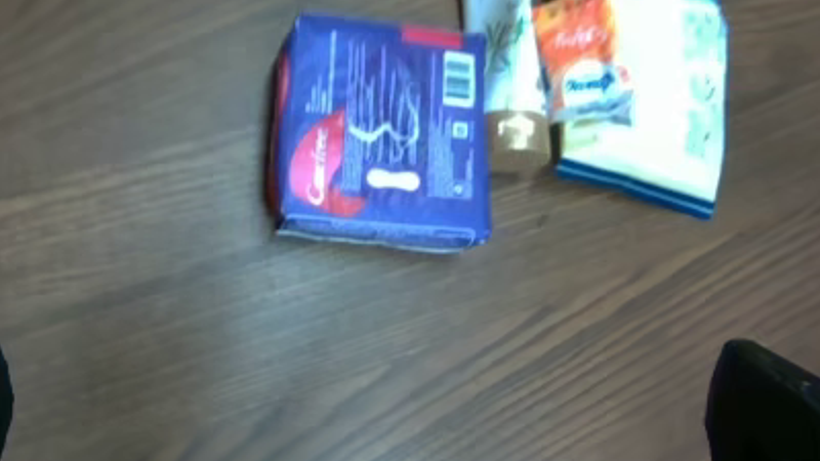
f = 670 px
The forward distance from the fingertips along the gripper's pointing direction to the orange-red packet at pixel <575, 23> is 325 mm.
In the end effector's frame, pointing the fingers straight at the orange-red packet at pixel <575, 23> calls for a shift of 139 mm right and 42 mm down.
